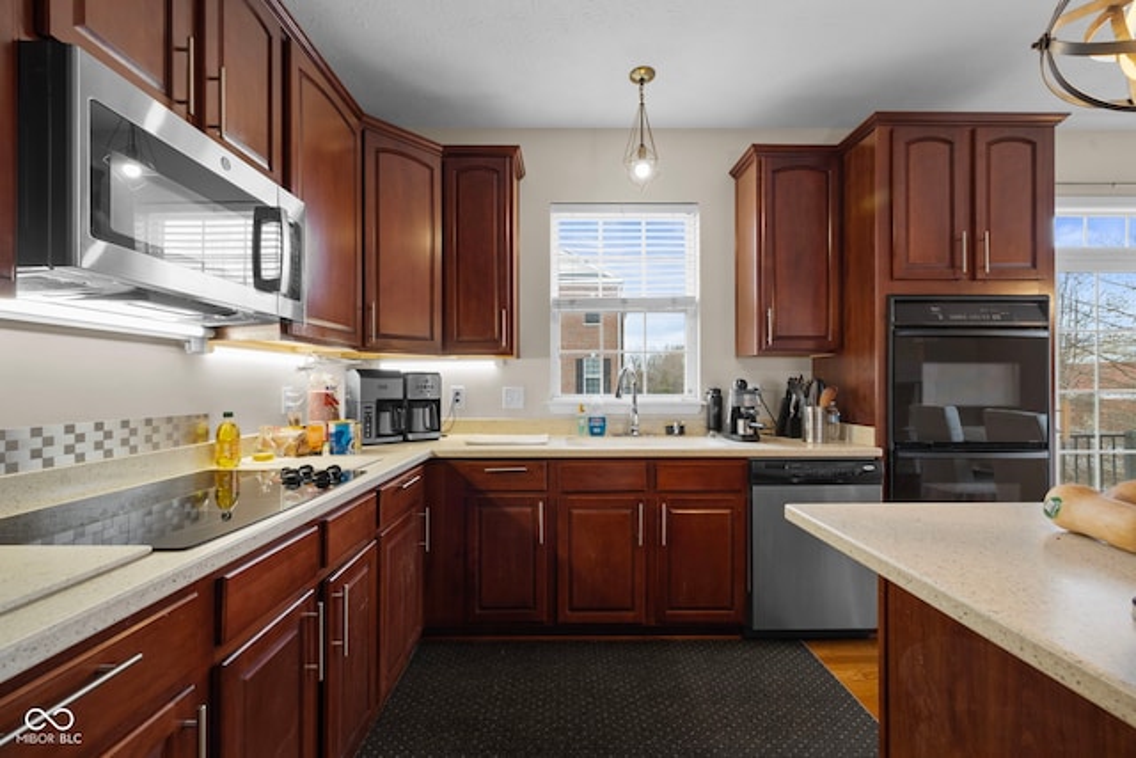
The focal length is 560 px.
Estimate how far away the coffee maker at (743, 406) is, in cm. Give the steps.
Opposite edges: (744, 379), (742, 441)
Real size ≈ 32.2 cm
Apparent size = √((744 - 742)² + (441 - 379)²) = 62 px
Distance = focal length · real size / apparent size = 560 · 32.2 / 62 = 290.8 cm
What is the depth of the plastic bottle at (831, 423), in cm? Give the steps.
Opposite edges: (831, 402), (833, 442)
Real size ≈ 20.2 cm
Apparent size = √((833 - 831)² + (442 - 402)²) = 40 px
Distance = focal length · real size / apparent size = 560 · 20.2 / 40 = 282.8 cm
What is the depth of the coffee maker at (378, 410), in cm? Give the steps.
Opposite edges: (374, 368), (374, 444)
Real size ≈ 35.8 cm
Apparent size = 444 - 368 = 76 px
Distance = focal length · real size / apparent size = 560 · 35.8 / 76 = 263.8 cm
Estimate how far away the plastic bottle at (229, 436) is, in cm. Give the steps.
Opposite edges: (227, 411), (227, 469)
Real size ≈ 20.5 cm
Apparent size = 469 - 411 = 58 px
Distance = focal length · real size / apparent size = 560 · 20.5 / 58 = 197.9 cm
